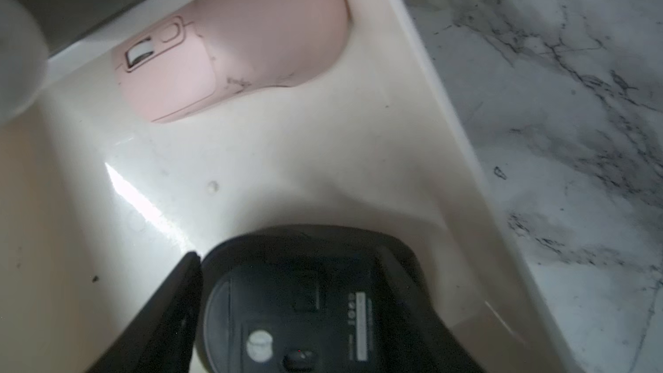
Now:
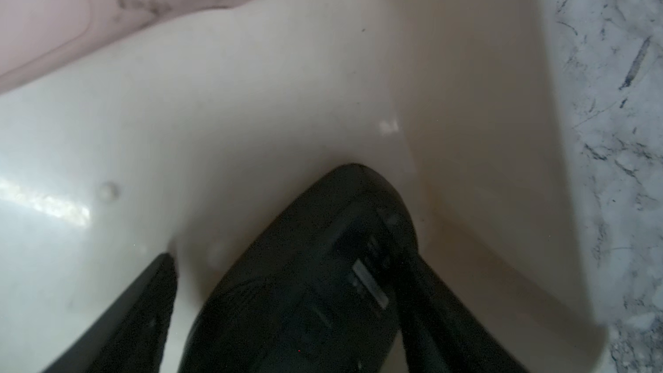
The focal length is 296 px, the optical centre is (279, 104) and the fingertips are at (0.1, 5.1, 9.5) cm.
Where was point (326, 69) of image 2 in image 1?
[355, 130]
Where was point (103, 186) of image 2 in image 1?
[210, 183]
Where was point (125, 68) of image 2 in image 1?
[233, 116]
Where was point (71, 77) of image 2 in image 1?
[206, 117]
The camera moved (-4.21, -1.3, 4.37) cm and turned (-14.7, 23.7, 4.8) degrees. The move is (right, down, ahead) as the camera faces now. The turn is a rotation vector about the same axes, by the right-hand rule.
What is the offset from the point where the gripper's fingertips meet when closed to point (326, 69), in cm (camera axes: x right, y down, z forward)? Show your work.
Same point in image 1: (355, 130)
Lens distortion: small
Corrected for the turn = (355, 130) rotated by (14.7, -23.7, -4.8) degrees = (229, 51)
Disparity in x = 229 - 326 = -97 px
Pixels from centre = 229 - 279 = -50 px
Depth = (focal length × move right - pixels from centre × move ahead) / disparity = (296 × (-4.21) - (-50) × 4.37) / (-97) = (-1246.16 - (-218.5)) / (-97) = -1027.66 / (-97) = 10.6 cm
Right of the camera = (x - centre x) × depth / focal length = (326 - 279) × 10.6 / 296 = 1.7 cm
Down from the camera = (y - centre y) × depth / focal length = (69 - 104) × 10.6 / 296 = -1.3 cm
From the fingertips = (right, down, depth) - fingertips = (1.7, -1.3, 10.6) - (0.1, 5.1, 9.5) = (1.6, -6.4, 1.1) cm
If I closed now, would that point be between the fingertips? no
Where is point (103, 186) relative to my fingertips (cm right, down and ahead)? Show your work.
Same point in image 1: (210, 183)
Lens distortion: small
Corrected for the turn = (210, 183) rotated by (14.7, -23.7, -4.8) degrees = (69, 124)
Disparity in y = 124 - 186 = -62 px
Pixels from centre = 124 - 104 = 20 px
Depth = (focal length × move down - pixels from centre × move ahead) / disparity = (296 × (-1.3) - 20 × 4.37) / (-62) = (-384.8 - 87.4) / (-62) = -472.2 / (-62) = 7.6 cm
Right of the camera = (x - centre x) × depth / focal length = (103 - 279) × 7.6 / 296 = -4.5 cm
Down from the camera = (y - centre y) × depth / focal length = (186 - 104) × 7.6 / 296 = 2.1 cm
From the fingertips = (right, down, depth) - fingertips = (-4.5, 2.1, 7.6) - (0.1, 5.1, 9.5) = (-4.6, -3.0, -1.9) cm
If I closed now, would that point be between the fingertips? no
